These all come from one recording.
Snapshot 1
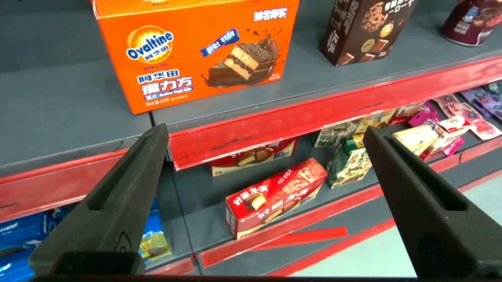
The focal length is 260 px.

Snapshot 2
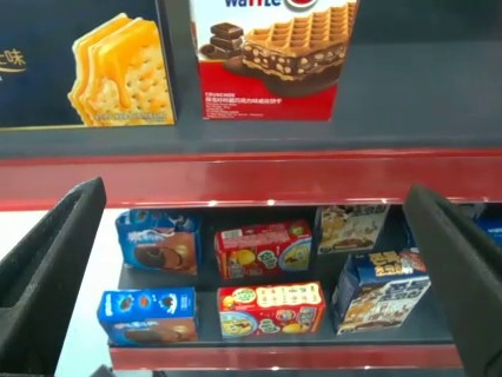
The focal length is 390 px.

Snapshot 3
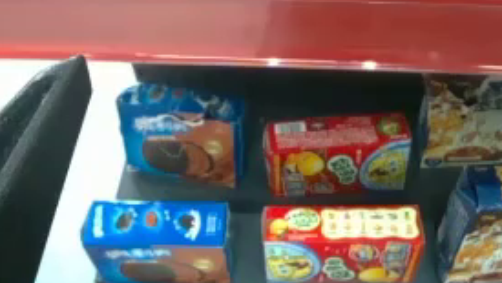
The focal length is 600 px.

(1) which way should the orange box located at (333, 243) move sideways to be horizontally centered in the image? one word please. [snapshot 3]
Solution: Left.
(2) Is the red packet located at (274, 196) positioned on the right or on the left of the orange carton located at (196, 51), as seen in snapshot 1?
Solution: Right.
